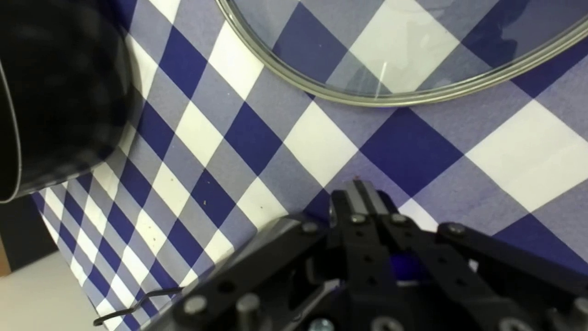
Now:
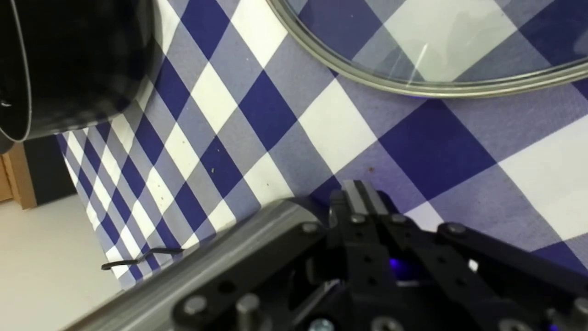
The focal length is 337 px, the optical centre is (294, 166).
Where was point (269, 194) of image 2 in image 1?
[264, 216]
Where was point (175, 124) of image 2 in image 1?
[162, 163]
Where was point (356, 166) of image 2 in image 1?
[343, 176]
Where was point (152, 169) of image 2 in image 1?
[141, 211]
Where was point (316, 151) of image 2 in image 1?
[304, 168]
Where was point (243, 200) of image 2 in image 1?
[238, 227]
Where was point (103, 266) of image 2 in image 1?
[94, 322]
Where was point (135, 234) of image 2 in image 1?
[127, 281]
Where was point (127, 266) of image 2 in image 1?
[120, 318]
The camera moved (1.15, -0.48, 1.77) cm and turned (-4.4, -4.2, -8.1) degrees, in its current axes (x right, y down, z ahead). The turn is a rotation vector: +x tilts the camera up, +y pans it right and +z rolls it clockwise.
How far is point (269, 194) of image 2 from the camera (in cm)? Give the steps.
Match in image 1: (264, 216)
Lens distortion: small
With the camera's turn undone = (264, 216) rotated by (4.4, 4.2, 8.1) degrees = (284, 187)
Disparity in x = 284 - 269 = 15 px
Pixels from centre = 284 - 294 = -10 px
Depth = (focal length * move right - pixels from centre * move ahead) / disparity = (337 * 1.15 - (-10) * 1.77) / 15 = (387.55 - (-17.7)) / 15 = 405.25 / 15 = 27.0 cm
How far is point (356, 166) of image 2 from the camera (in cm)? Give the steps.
Match in image 1: (343, 176)
Lens distortion: small
With the camera's turn undone = (343, 176) rotated by (4.4, 4.2, 8.1) degrees = (368, 159)
Disparity in x = 368 - 356 = 12 px
Pixels from centre = 368 - 294 = 74 px
Depth = (focal length * move right - pixels from centre * move ahead) / disparity = (337 * 1.15 - 74 * 1.77) / 12 = (387.55 - 130.98) / 12 = 256.57 / 12 = 21.4 cm
